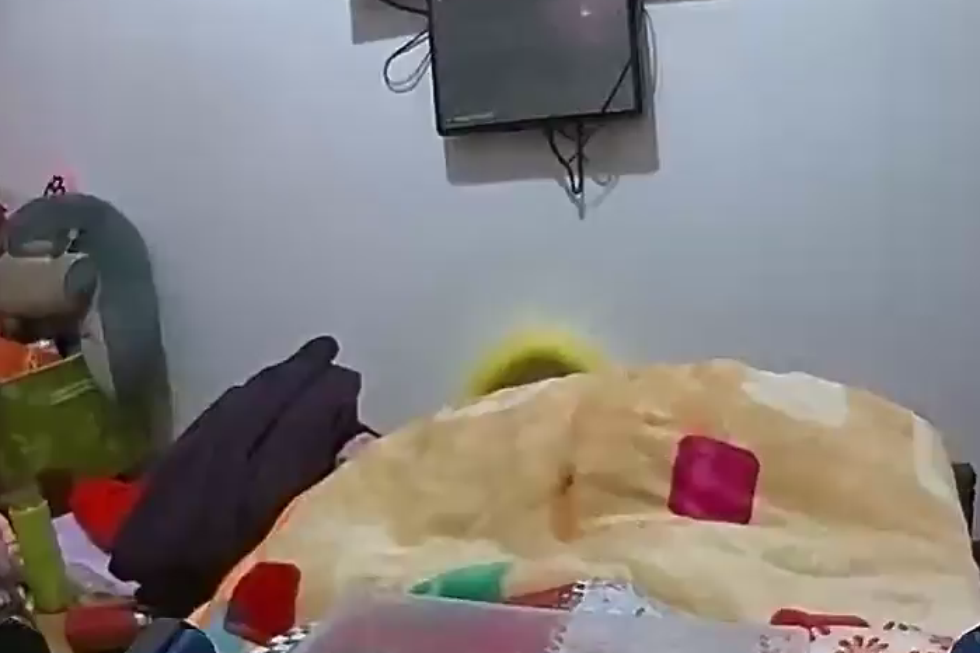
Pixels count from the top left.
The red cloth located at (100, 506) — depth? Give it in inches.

46.4

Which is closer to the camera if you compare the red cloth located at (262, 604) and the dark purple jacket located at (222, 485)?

red cloth

